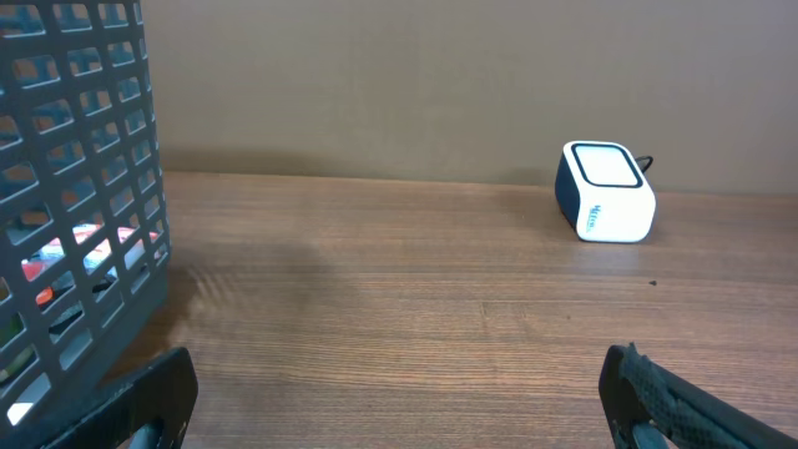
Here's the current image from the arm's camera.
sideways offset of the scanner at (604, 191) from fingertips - right by 0.234m
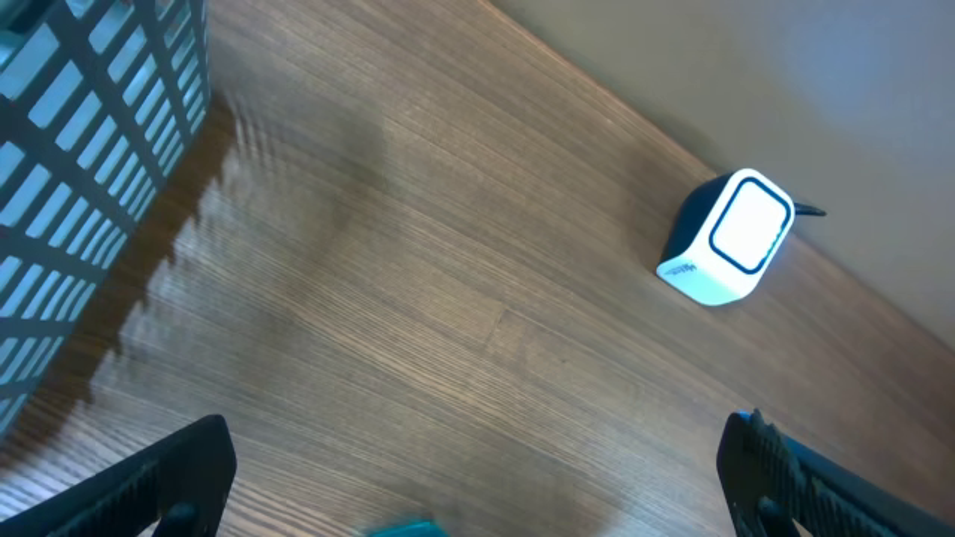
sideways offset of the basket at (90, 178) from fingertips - left by 0.194m
